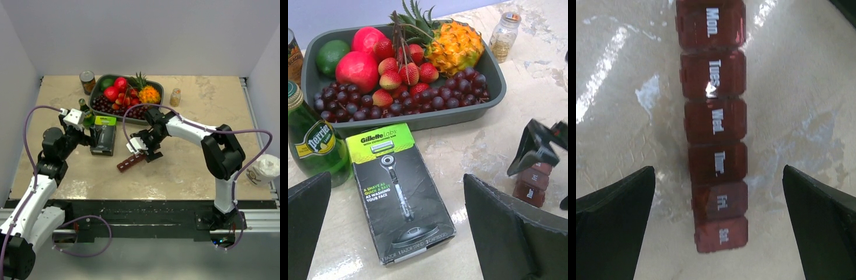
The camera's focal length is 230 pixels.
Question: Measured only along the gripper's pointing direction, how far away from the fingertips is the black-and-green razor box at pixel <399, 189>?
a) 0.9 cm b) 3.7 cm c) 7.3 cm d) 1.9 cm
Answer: c

